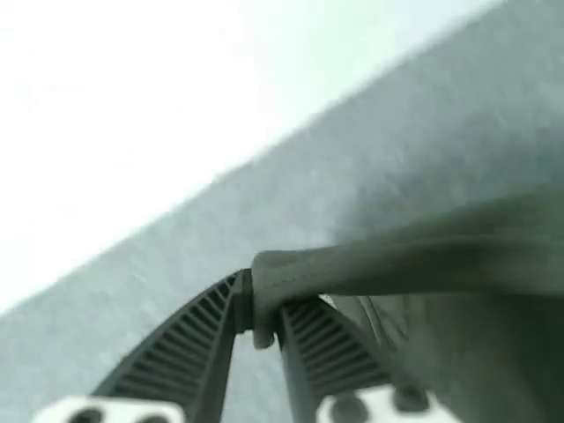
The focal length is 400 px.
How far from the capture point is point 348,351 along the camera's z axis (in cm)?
9.4

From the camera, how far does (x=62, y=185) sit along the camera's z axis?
0.390m

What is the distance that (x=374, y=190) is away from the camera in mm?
331

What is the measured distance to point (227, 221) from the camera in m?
0.387

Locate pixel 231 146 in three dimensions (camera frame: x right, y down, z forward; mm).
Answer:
(-51, -68, 410)

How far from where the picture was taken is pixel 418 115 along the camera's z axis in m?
0.335

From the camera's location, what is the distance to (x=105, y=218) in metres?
0.444

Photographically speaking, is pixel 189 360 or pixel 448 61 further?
pixel 448 61

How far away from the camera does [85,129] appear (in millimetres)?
349

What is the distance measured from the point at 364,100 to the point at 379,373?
0.313m

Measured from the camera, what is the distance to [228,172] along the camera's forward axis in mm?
405

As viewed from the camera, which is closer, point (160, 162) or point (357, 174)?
point (357, 174)

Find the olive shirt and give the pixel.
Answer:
(397,265)

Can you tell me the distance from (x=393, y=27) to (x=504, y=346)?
27.0 centimetres

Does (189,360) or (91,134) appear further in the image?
(91,134)

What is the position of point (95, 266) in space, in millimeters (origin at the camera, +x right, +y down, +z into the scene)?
(-206, 61, 446)

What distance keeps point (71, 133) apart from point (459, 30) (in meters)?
0.347

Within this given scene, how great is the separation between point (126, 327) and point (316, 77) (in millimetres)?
306
